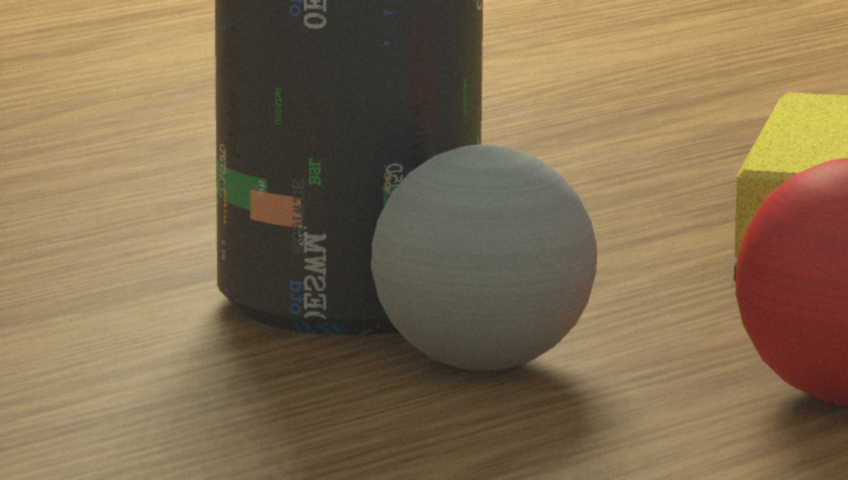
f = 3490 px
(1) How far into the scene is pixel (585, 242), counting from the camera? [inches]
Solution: 34.0 inches
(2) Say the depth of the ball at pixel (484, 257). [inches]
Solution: 33.4 inches
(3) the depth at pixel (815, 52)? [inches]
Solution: 49.7 inches
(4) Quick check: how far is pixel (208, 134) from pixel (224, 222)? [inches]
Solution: 8.4 inches
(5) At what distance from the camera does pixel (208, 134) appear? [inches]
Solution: 44.5 inches
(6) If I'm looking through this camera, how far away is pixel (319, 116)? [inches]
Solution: 35.0 inches
